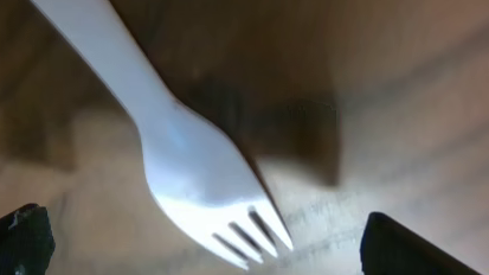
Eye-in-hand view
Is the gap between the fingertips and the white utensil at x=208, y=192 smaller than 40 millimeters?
Yep.
